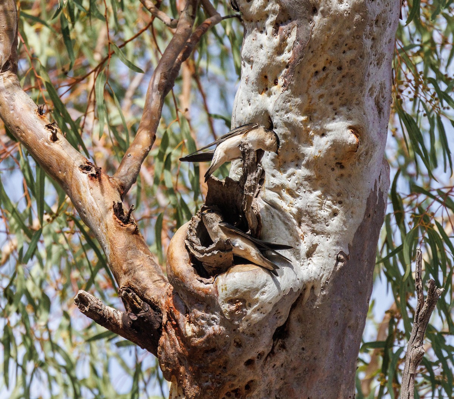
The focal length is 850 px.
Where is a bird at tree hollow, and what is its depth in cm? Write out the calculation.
Position in the image: (233, 146)
Edges: (181, 160), (275, 132)
Size in the image = sqrt((275 - 181)^2 + (160 - 132)^2) = 98 px
True size: about 11.8 cm
Depth = focal length * true size / size in the image = 850 * 11.8 / 98 = 102.3 cm
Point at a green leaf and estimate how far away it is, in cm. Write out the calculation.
Position in the image: (100, 100)
Edges: (100, 71), (100, 136)
Size in the image = 136 - 71 = 65 px
True size: about 11.2 cm
Depth = focal length * true size / size in the image = 850 * 11.2 / 65 = 146.5 cm
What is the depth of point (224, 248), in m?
0.965
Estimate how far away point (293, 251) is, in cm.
102.5
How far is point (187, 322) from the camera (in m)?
0.997
